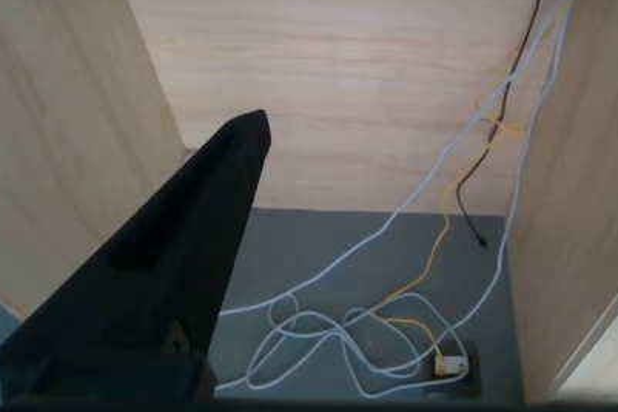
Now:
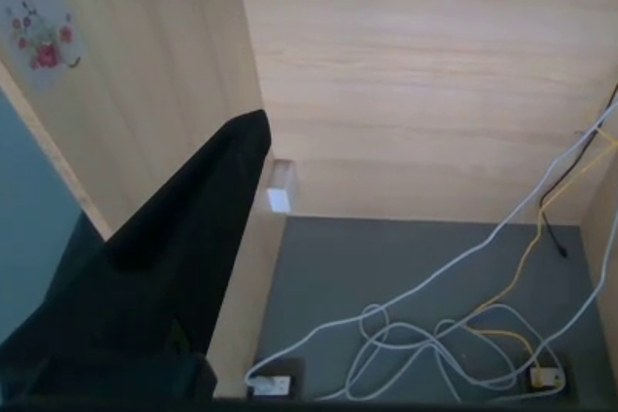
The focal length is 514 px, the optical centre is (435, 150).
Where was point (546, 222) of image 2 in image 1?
[463, 212]
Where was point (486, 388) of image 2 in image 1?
[388, 375]
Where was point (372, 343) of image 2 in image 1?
[278, 331]
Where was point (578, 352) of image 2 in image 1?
[485, 340]
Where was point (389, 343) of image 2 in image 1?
[295, 331]
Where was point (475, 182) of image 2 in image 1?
[389, 171]
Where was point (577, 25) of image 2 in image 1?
[459, 10]
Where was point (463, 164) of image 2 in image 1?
[373, 152]
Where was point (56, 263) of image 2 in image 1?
out of view
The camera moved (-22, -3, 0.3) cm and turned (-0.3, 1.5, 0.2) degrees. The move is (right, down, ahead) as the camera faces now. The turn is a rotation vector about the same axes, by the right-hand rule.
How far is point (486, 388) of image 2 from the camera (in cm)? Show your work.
Match in image 1: (388, 375)
Lens distortion: small
Corrected for the turn = (388, 375) rotated by (0.3, -1.5, -0.2) degrees = (375, 373)
Shift in x = 375 - 486 = -111 px
Pixels from centre = 375 - 435 = -60 px
Depth = (focal length × move right - pixels from centre × move ahead) / shift = (514 × (-22) - (-60) × 0.3) / (-111) = (-11308 - (-18)) / (-111) = -11290 / (-111) = 101.7 cm
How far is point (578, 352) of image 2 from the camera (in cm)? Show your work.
Match in image 1: (485, 340)
Lens distortion: small
Corrected for the turn = (485, 340) rotated by (0.3, -1.5, -0.2) degrees = (472, 336)
Shift in x = 472 - 578 = -106 px
Pixels from centre = 472 - 435 = 37 px
Depth = (focal length × move right - pixels from centre × move ahead) / shift = (514 × (-22) - 37 × 0.3) / (-106) = (-11308 - 11.1) / (-106) = -11319.1 / (-106) = 106.8 cm
